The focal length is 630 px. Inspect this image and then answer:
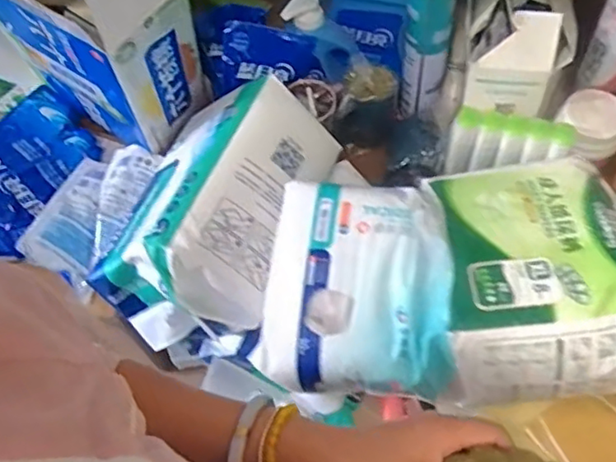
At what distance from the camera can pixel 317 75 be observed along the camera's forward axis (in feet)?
3.23

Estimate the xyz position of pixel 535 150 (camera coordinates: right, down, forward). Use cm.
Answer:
(31.1, -11.0, 84.5)

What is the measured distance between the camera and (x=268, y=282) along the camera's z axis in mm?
750

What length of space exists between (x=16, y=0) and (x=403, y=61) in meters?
0.52

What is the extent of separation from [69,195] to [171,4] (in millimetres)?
348

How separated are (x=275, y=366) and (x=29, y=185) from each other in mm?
493

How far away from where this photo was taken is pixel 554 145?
832mm

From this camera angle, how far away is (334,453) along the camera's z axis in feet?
1.30

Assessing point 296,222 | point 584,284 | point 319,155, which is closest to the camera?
point 584,284

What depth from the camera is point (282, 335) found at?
0.72 meters

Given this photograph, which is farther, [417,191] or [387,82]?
[387,82]

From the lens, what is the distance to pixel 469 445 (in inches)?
14.90

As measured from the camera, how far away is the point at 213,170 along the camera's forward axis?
0.78 metres

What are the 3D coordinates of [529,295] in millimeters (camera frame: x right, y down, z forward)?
(235, 68, 655)

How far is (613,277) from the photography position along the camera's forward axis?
2.127 feet

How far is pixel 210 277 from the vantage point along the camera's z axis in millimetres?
741

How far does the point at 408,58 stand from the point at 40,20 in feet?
1.64

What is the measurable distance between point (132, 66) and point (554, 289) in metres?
0.57

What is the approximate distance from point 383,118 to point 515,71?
0.25m

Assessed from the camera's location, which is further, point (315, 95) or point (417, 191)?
point (315, 95)

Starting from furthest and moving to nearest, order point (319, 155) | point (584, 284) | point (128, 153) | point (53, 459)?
point (128, 153), point (319, 155), point (584, 284), point (53, 459)

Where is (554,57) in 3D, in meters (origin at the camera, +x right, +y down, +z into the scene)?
(0.329, -0.232, 0.823)

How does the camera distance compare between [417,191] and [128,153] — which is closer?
[417,191]
